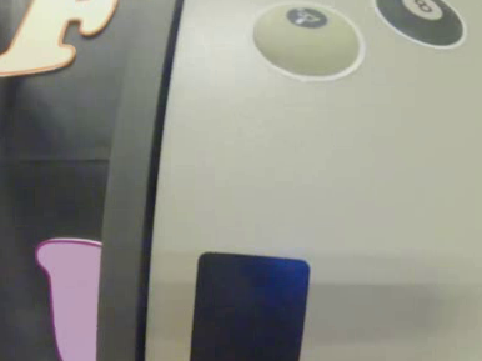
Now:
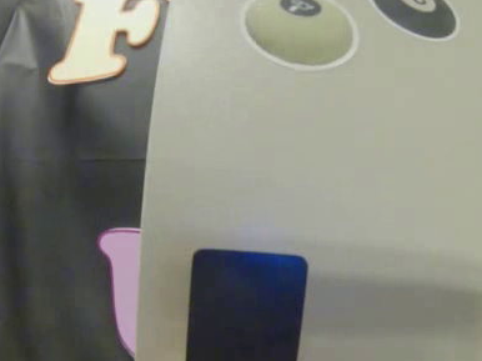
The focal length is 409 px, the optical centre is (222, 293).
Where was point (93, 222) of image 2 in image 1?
[30, 232]
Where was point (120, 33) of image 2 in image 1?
[72, 22]
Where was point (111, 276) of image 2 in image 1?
[50, 293]
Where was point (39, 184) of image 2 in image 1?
out of view
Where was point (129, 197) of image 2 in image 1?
[77, 204]
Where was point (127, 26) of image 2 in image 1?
[81, 15]
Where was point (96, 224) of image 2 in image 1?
[34, 233]
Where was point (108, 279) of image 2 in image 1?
[47, 295]
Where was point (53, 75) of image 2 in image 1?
out of view
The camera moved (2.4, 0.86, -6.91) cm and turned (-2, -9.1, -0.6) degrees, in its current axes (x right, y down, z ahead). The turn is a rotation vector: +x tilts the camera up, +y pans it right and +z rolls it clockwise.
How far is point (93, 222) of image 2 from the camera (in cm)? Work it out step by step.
Same point in image 1: (30, 232)
Lens distortion: too large to triangulate
Estimated depth: about 70.4 cm
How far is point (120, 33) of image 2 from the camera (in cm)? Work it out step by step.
Same point in image 1: (72, 22)
Lens distortion: too large to triangulate
Estimated depth: about 60.6 cm
